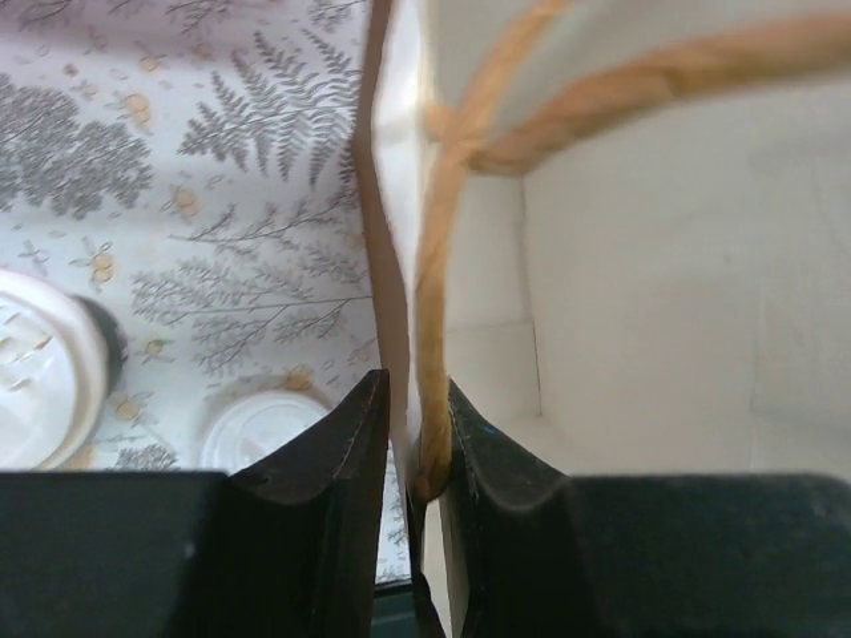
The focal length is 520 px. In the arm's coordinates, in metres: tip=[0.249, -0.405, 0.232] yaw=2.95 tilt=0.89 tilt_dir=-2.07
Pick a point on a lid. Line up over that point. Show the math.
Lid: at (261, 422)
Going straight down, the gripper lands at: (303, 337)
Error right in the picture ≈ -0.028 m
Error up in the picture ≈ -0.053 m
Picture right, in the arm's axes = (cos(yaw), sin(yaw)) = (cos(2.95), sin(2.95)) = (-0.982, 0.190)
Picture up, in the arm's axes = (-sin(yaw), cos(yaw)) = (-0.190, -0.982)
Move = error right * picture right + error up * picture up = -0.028 * (-0.982, 0.190) + (-0.053) * (-0.190, -0.982) = (0.038, 0.047) m
New position = tip + move = (0.249, -0.405) + (0.038, 0.047) = (0.287, -0.358) m
Distance to move = sqrt(0.038^2 + 0.047^2) = 0.060 m
Lined up before the move (within 0.02 m)? 0.060 >= 0.02, so no
